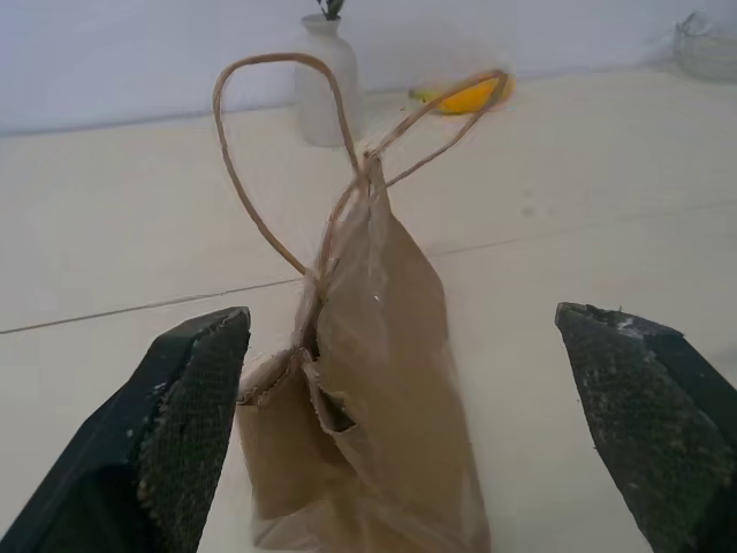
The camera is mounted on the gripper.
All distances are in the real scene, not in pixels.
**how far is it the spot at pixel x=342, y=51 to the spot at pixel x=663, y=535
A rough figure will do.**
approx. 21 inches

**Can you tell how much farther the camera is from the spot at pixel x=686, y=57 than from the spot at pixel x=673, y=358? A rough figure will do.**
approx. 26 inches

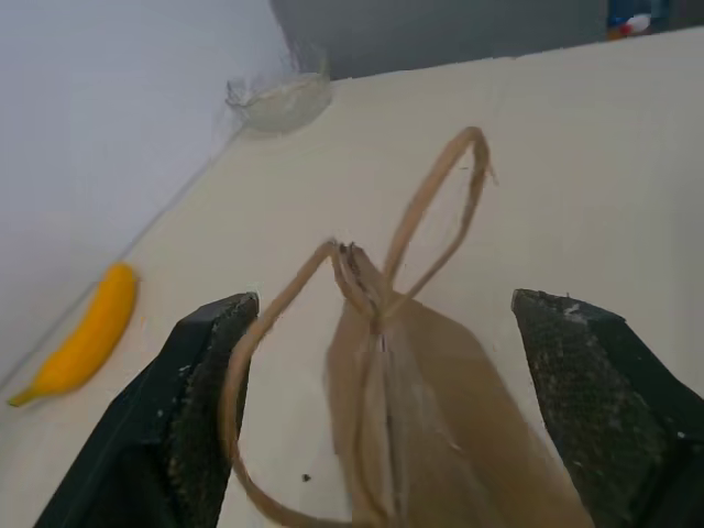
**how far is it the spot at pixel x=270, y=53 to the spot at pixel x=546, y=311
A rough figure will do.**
approx. 33 inches

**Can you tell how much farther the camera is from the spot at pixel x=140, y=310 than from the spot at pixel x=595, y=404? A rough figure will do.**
approx. 16 inches

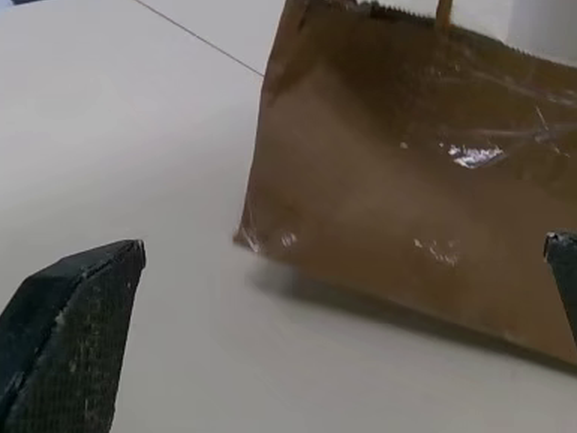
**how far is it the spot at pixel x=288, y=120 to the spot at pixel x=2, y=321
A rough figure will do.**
approx. 8 inches

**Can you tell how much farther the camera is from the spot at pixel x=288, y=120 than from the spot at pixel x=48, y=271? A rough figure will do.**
approx. 8 inches

